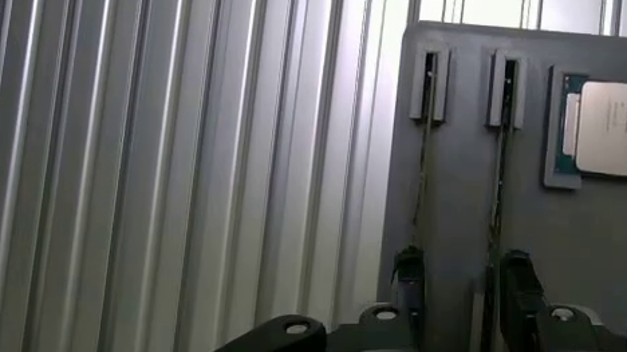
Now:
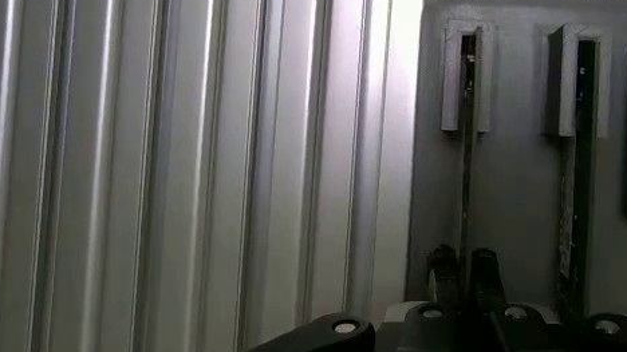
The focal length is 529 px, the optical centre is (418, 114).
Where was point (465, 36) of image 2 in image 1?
[429, 54]
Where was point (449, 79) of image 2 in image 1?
[417, 83]
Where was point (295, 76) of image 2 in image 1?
[311, 78]
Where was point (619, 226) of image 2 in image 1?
[537, 193]
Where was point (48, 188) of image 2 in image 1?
[129, 151]
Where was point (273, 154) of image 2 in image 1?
[293, 133]
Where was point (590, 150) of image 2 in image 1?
[509, 135]
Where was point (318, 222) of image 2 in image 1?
[322, 184]
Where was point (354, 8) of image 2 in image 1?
[355, 30]
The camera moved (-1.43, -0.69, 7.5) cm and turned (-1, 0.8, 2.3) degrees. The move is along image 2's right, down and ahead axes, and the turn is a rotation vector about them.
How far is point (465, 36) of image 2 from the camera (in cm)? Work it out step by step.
Match in image 1: (429, 54)
Lens distortion: small
Corrected for the turn = (429, 54) rotated by (1, -0.8, -2.3) degrees = (419, 44)
Disparity in x = 419 − 465 = -46 px
Pixels from centre = 419 − 418 = 1 px
Depth = (focal length × move right − pixels from centre × move ahead) ÷ disparity = (529 × (-1.43) − 1 × 7.5) ÷ (-46) = (-756.47 − 7.5) ÷ (-46) = -763.97 ÷ (-46) = 16.6 cm
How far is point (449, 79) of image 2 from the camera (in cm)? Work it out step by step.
Match in image 1: (417, 83)
Lens distortion: small
Corrected for the turn = (417, 83) rotated by (1, -0.8, -2.3) degrees = (408, 74)
Disparity in x = 408 − 449 = -41 px
Pixels from centre = 408 − 418 = -10 px
Depth = (focal length × move right − pixels from centre × move ahead) ÷ disparity = (529 × (-1.43) − (-10) × 7.5) ÷ (-41) = (-756.47 − (-75)) ÷ (-41) = -681.47 ÷ (-41) = 16.6 cm
